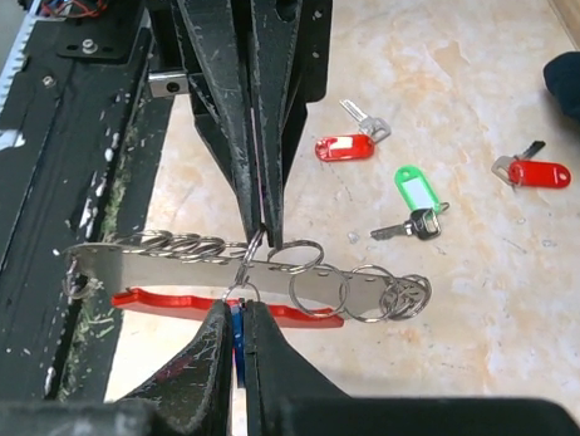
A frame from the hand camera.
Distance of the spot at 522,156 from the lens?

about 412mm

what is distance of the spot at 551,336 to the camera

about 348mm

distance camera the spot at 520,302

about 359mm

How far away does the spot at 0,97 sit from the point where this was shot?

about 434mm

Say the depth of the spot at 437,107.

about 436mm

